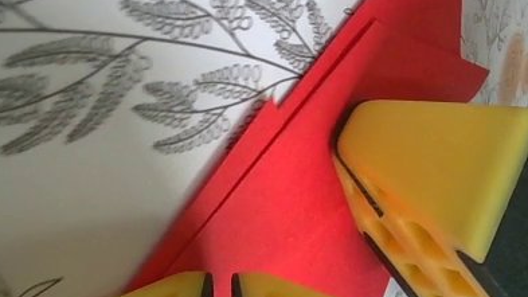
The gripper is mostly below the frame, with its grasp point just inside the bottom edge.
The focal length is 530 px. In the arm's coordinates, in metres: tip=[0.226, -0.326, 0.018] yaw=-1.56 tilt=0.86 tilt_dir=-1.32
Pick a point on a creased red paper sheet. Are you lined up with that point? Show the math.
Creased red paper sheet: pixel (270, 213)
Spot straight below the gripper: (221, 294)
Error right in the image ≈ 0.023 m
Error up in the image ≈ 0.005 m
Image right, in the arm's axes = (cos(yaw), sin(yaw)) = (cos(-1.56), sin(-1.56)) = (0.011, -1.000)
Image up, in the arm's axes = (-sin(yaw), cos(yaw)) = (1.000, 0.011)
Move = error right × image right + error up × image up = 0.023 × (0.011, -1.000) + 0.005 × (1.000, 0.011) = (0.005, -0.023) m
Target = tip + move = (0.226, -0.326) + (0.005, -0.023) = (0.231, -0.349) m
Distance to move = √(0.005² + (-0.023)²) = 0.024 m
Lined up (within 0.02 m)? 0.024 ≥ 0.02, so no
